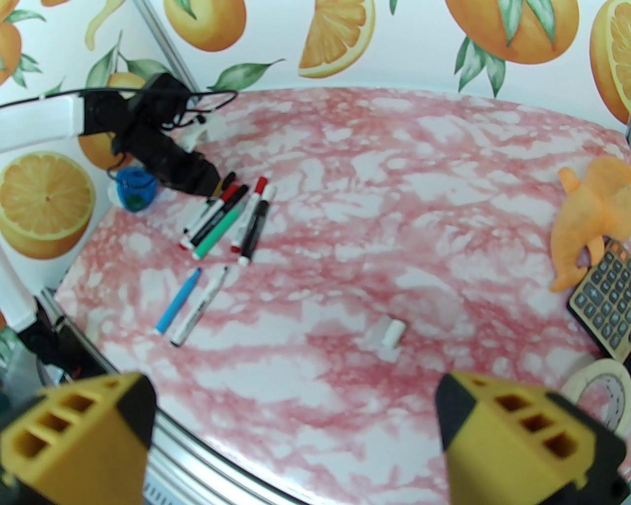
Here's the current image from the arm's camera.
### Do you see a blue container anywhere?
yes

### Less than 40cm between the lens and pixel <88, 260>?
no

